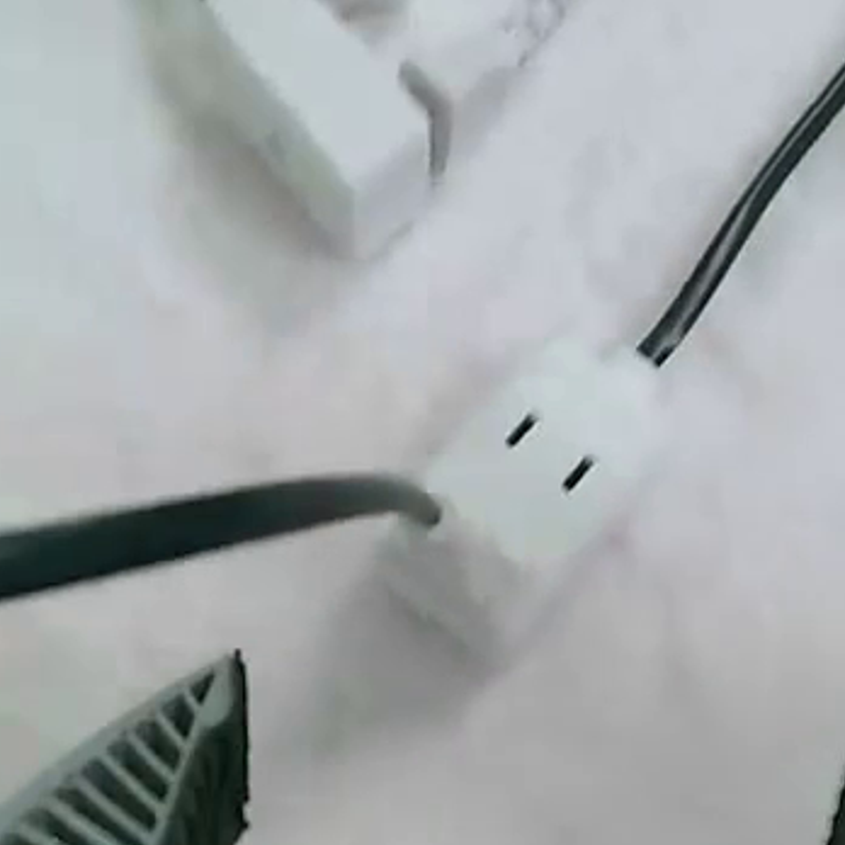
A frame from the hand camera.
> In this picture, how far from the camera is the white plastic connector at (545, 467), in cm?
18 centimetres
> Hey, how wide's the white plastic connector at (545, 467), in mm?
29 millimetres
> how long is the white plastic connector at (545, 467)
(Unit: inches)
2 inches
